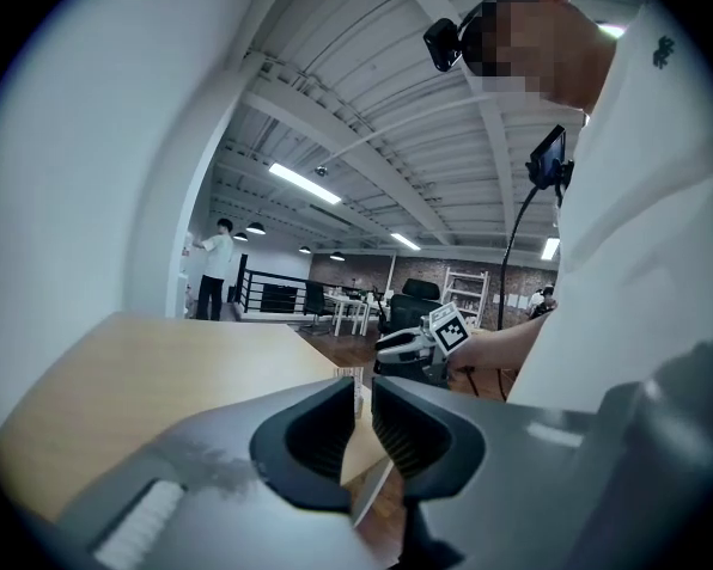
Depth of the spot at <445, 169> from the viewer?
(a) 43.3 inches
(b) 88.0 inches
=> b
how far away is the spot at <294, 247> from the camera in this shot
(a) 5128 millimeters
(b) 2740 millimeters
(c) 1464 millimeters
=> a
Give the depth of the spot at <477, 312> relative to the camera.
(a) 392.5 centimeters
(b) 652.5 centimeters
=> a
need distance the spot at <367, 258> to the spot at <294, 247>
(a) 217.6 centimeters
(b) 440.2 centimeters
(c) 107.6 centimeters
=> a
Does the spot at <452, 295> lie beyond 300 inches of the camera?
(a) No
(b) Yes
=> a
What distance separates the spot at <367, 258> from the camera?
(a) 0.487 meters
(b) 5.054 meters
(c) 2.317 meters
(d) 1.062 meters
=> b
